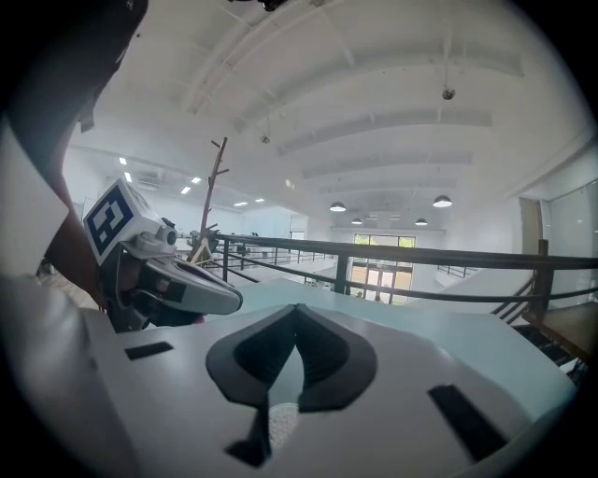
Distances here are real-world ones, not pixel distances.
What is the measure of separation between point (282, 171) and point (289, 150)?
3.062 ft

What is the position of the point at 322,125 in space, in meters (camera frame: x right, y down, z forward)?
(0.543, -2.602, 2.780)

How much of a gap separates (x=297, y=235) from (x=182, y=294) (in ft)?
18.168

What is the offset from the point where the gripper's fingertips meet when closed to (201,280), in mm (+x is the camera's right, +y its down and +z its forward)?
(-90, -10, 13)

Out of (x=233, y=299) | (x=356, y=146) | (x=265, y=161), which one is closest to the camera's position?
(x=233, y=299)

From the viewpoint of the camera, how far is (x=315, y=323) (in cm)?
8.5

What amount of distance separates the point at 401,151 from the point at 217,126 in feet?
15.544

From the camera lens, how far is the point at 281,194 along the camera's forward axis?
4.827m

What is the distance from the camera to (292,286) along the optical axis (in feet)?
2.609

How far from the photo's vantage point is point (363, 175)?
422.5 cm

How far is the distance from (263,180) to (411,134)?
4367 mm

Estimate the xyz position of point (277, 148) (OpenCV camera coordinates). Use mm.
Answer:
(-642, -2506, 3624)

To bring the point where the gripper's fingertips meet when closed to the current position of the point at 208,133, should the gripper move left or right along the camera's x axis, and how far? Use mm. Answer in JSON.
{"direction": "left", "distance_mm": 2257}

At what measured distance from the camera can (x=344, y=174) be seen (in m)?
4.347

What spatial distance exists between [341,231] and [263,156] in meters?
4.311

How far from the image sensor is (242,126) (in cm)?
270.3

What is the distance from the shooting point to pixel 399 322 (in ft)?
1.339

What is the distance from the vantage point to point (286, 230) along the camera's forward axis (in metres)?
5.715

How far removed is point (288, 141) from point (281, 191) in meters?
1.777

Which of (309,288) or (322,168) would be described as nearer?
(309,288)

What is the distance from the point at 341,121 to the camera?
260.3cm

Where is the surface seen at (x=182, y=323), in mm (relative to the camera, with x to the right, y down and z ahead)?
(-145, 108, 128)

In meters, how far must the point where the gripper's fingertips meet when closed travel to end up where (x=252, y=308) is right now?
0.463

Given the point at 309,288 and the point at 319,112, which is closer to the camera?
the point at 309,288

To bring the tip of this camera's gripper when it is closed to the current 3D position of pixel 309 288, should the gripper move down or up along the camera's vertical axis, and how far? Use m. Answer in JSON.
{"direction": "down", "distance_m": 0.246}

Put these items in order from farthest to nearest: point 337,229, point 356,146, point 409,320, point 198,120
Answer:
point 337,229, point 356,146, point 198,120, point 409,320
